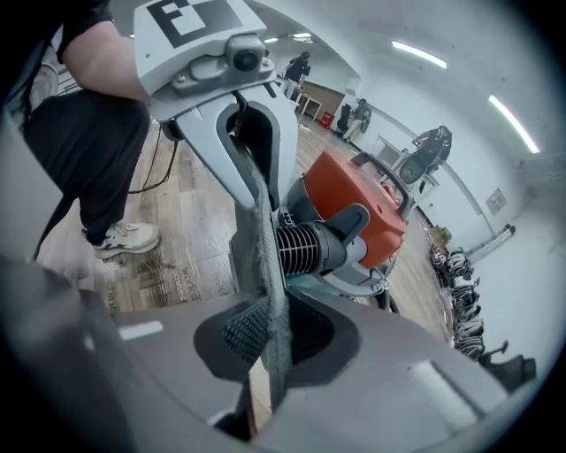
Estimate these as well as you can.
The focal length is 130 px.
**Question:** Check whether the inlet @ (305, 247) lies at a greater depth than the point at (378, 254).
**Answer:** No

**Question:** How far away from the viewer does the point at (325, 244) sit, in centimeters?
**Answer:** 13.3 cm

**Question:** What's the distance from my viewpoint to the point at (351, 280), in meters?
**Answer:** 0.193 m

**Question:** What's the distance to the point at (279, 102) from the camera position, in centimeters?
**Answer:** 9.5 cm

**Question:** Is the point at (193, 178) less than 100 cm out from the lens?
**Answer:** Yes

